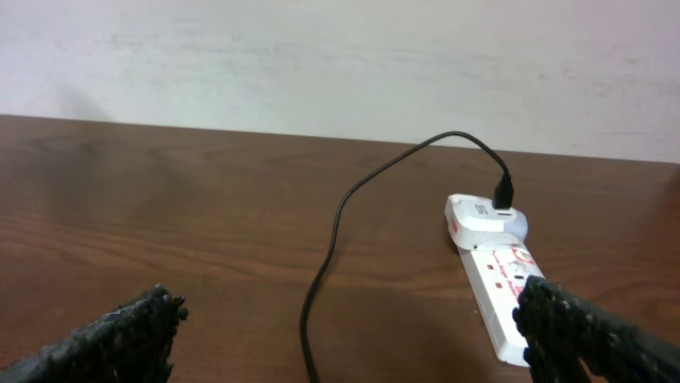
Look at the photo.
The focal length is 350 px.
Measured left/right from the fingertips, the power strip at column 487, row 230 sits 13.8 cm to the right.
Moving straight along its axis, the tool tip reaches the level of the power strip at column 487, row 230 after 20.4 cm.
